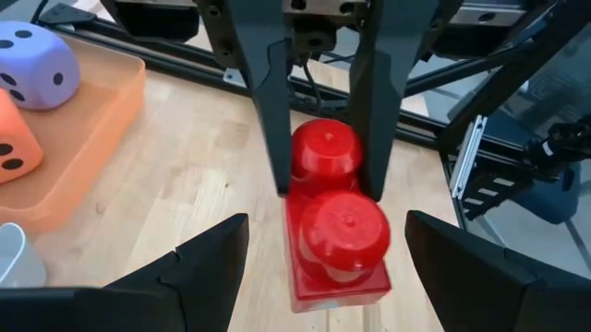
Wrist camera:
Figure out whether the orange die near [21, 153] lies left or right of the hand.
Left
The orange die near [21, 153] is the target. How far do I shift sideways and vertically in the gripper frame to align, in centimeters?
Left 31.1cm; down 3.8cm
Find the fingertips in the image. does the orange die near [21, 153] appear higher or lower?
Higher
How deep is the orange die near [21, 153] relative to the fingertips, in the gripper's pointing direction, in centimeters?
~21.0cm
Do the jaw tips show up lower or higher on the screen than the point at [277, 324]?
Higher
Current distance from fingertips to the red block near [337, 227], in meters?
~0.024m
